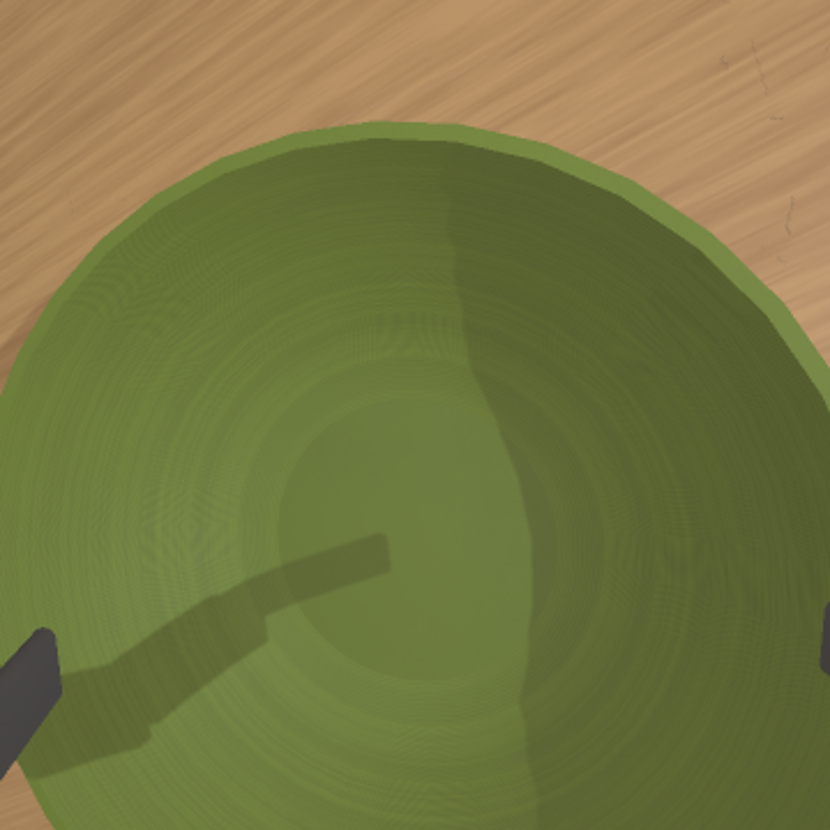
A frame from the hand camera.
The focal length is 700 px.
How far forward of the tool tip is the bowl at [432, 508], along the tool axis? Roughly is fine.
Around 9 cm to go.
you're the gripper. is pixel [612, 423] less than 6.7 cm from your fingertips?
No.
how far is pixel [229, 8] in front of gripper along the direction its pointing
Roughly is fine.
About 12 cm along the axis.
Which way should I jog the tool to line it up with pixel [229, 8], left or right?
I'm going with left.
